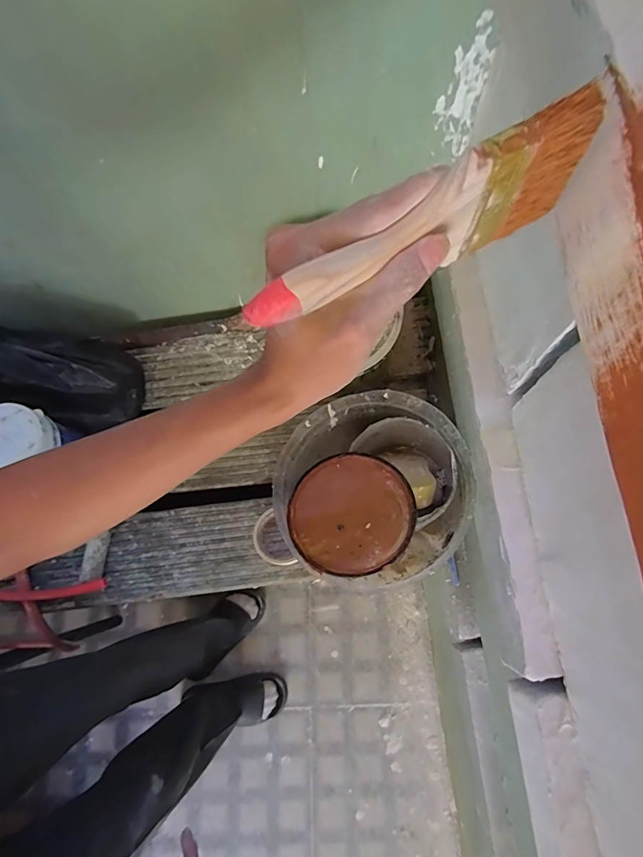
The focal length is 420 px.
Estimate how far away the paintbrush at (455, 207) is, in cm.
21.2
